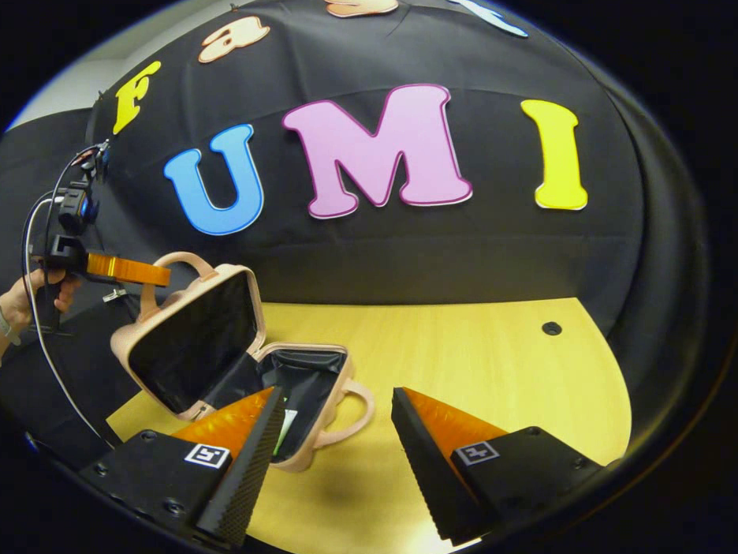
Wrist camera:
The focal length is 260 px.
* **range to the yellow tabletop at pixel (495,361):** 47.2 cm
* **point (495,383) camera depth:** 41.8 cm
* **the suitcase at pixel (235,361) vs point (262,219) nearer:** the suitcase at pixel (235,361)
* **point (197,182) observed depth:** 51.4 cm
